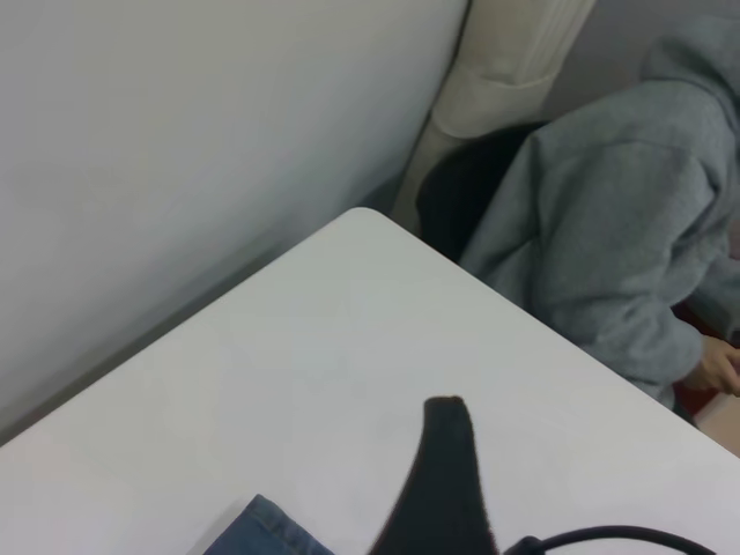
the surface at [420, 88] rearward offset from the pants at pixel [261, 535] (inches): 16
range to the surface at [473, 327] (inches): 28
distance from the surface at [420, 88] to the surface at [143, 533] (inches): 25
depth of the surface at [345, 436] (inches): 23
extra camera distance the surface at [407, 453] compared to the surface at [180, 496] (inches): 3
